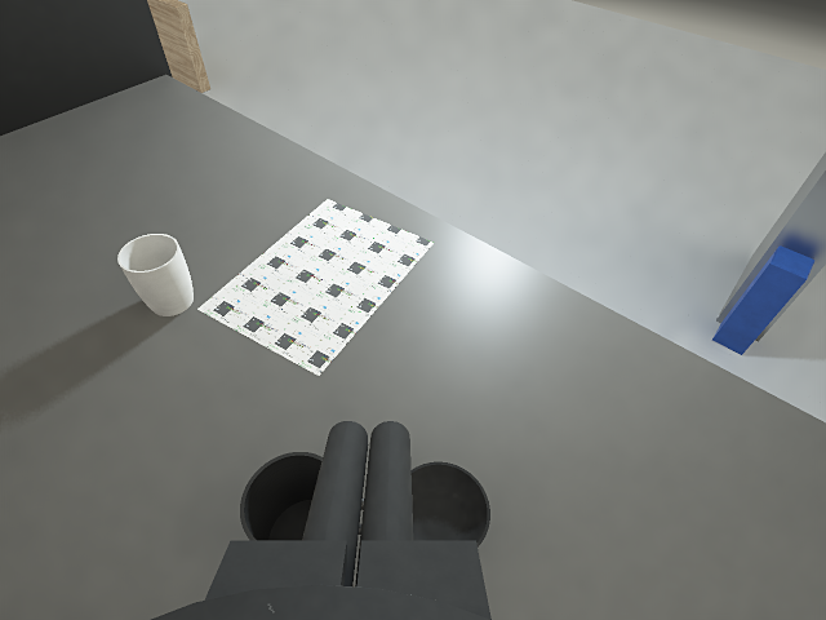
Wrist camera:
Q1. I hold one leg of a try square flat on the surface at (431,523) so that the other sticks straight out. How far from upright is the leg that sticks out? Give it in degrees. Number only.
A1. 0

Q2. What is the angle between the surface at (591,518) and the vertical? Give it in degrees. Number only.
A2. 90

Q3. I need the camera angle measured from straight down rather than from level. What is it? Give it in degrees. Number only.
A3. 41

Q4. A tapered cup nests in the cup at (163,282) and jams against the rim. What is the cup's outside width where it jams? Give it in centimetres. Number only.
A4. 7

